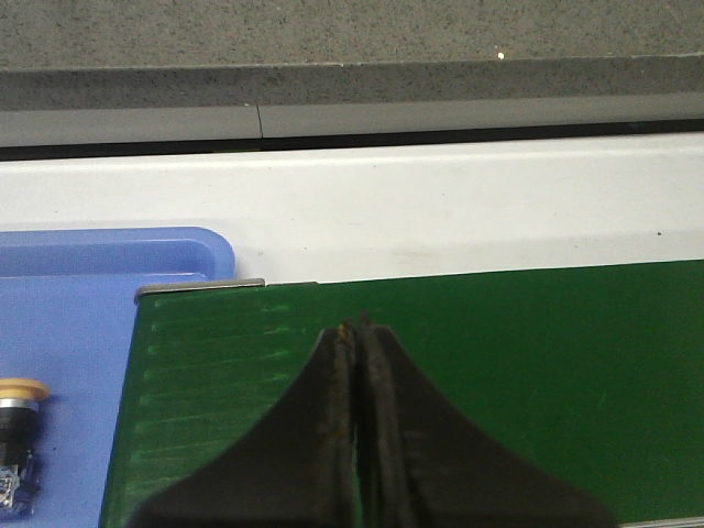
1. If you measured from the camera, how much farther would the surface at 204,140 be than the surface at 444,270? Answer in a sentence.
The camera's distance to the surface at 204,140 is greater than its distance to the surface at 444,270 by 7.8 cm.
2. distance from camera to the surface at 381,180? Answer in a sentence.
From the viewpoint of this photo, the surface at 381,180 is 47.9 cm away.
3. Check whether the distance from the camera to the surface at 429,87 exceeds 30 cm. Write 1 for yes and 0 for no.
1
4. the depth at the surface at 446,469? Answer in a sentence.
Relative to the camera, the surface at 446,469 sits at a depth of 6.6 cm.
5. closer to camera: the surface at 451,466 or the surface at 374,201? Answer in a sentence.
Of the surface at 451,466 and the surface at 374,201, the one in front from the camera's view is the surface at 451,466.
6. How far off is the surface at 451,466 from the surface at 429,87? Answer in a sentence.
The distance of the surface at 429,87 from the surface at 451,466 is about 41.7 cm.
